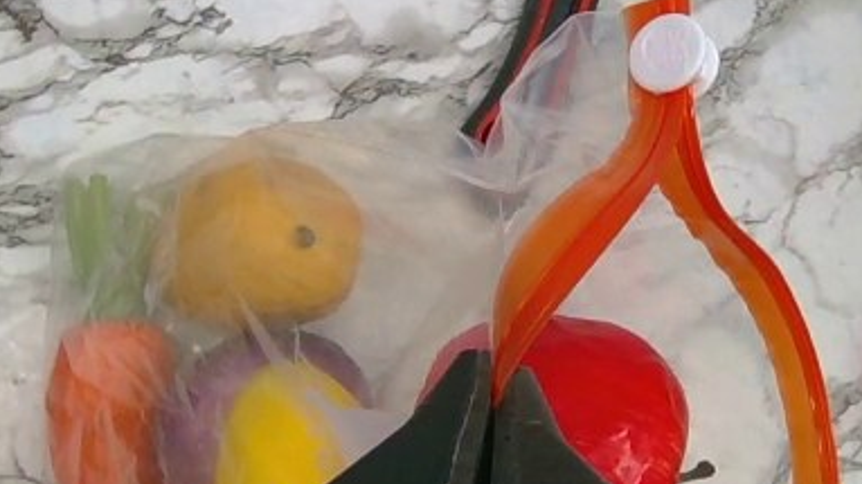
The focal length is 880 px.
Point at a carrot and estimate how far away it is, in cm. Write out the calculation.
Location: (109, 379)
Edge pixels: (60, 347), (172, 356)
Apparent span = √((172 − 60)² + (356 − 347)²) = 112 px
Physical span ≈ 3.8 cm
Distance = focal length × physical span / apparent span = 880 × 3.8 / 112 = 29.9 cm
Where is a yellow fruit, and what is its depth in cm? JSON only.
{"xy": [280, 455], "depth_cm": 23.7}
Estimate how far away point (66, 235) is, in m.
0.327
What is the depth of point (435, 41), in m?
0.394
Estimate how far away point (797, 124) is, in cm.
46.6
